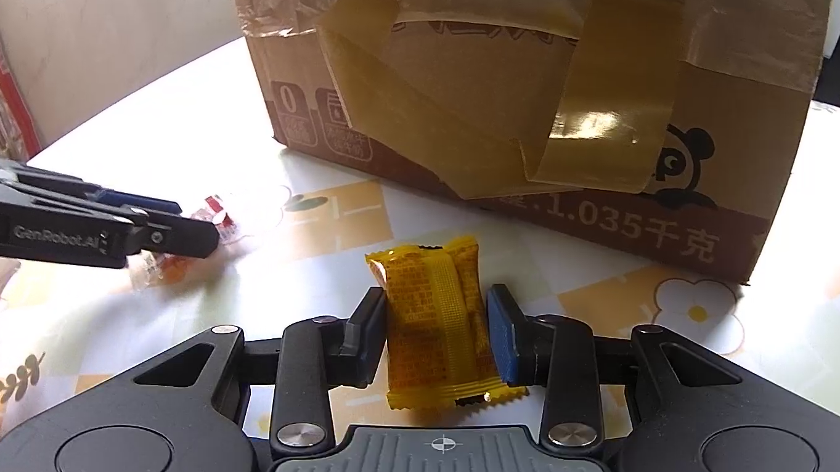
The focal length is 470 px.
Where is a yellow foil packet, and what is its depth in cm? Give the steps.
Pixel: (440, 358)
Edges: (434, 248), (458, 402)
Size in the image = √((458 - 434)² + (402 - 248)²) = 156 px
True size ≈ 4.5 cm
Distance = focal length · true size / size in the image = 470 · 4.5 / 156 = 13.6 cm
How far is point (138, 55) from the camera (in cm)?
101.1
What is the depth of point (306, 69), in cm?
24.3
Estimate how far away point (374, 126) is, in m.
0.143
